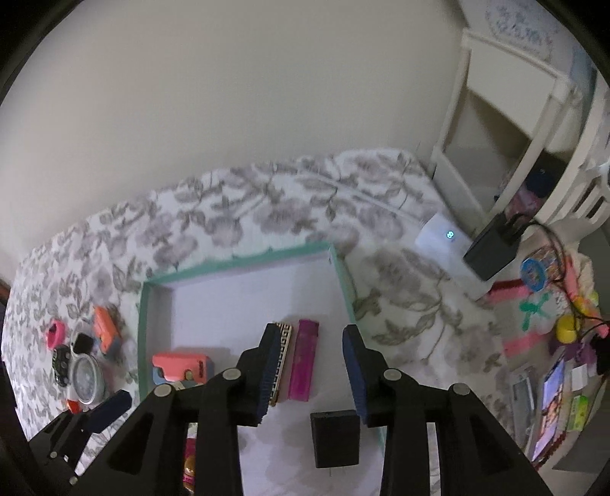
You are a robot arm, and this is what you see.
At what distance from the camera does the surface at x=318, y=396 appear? 20.0cm, roughly.
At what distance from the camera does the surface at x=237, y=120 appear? 31.3cm, roughly.
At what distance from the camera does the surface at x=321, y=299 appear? 24.7cm, roughly.
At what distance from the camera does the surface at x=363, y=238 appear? 28.6cm, roughly.
